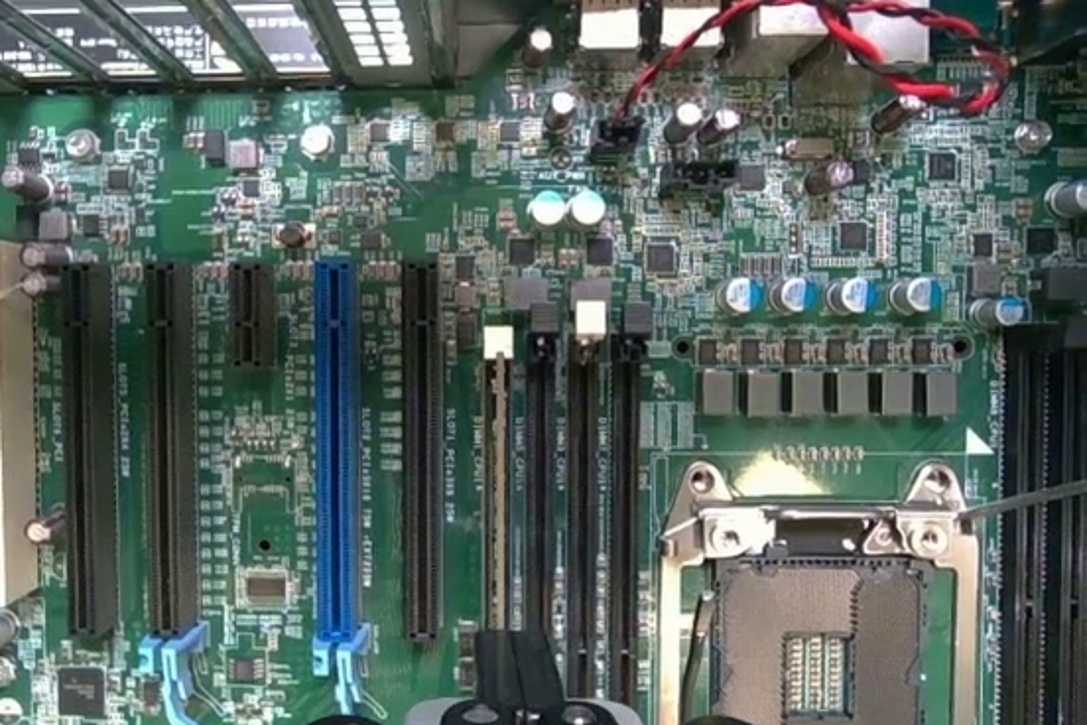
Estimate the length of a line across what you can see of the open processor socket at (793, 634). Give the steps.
True span ≈ 7.7 cm
Opposite edges: (660, 634), (977, 634)
Span in pixels = 977 − 660 = 317 px
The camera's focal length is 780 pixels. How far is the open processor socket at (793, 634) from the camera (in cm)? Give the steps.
Distance from the camera = focal length × true span ÷ span in pixels = 780 × 7.7 ÷ 317 = 18.9 cm
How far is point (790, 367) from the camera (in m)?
0.187
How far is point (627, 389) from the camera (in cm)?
18.7
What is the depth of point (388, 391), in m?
0.190
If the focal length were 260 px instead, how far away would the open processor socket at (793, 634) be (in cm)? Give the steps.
Distance from the camera = focal length × true span ÷ span in pixels = 260 × 7.7 ÷ 317 = 6.3 cm
